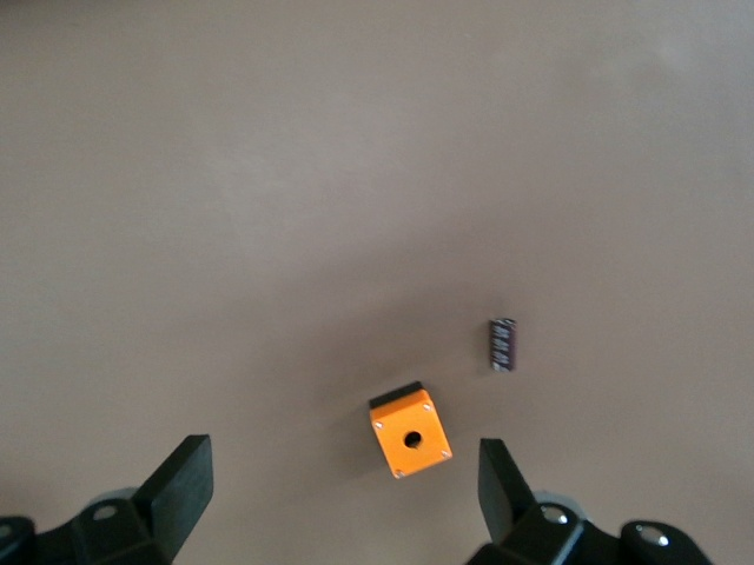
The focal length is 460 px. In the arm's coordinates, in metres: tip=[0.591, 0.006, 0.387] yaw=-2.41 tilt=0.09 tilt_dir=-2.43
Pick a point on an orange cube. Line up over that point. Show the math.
Orange cube: at (410, 434)
Where the gripper would land: (339, 296)
Error right in the image ≈ 0.080 m
Error up in the image ≈ -0.163 m
Image right, in the arm's axes = (cos(yaw), sin(yaw)) = (cos(-2.41), sin(-2.41)) = (-0.744, -0.668)
Image up, in the arm's axes = (-sin(yaw), cos(yaw)) = (0.668, -0.744)
Move = error right · image right + error up · image up = 0.080 · (-0.744, -0.668) + (-0.163) · (0.668, -0.744) = (-0.168, 0.068) m
New position = tip + move = (0.591, 0.006) + (-0.168, 0.068) = (0.423, 0.074) m
Distance to move = √((-0.168)² + 0.068²) = 0.181 m
Lined up already (within 0.02 m)? 0.181 ≥ 0.02, so no
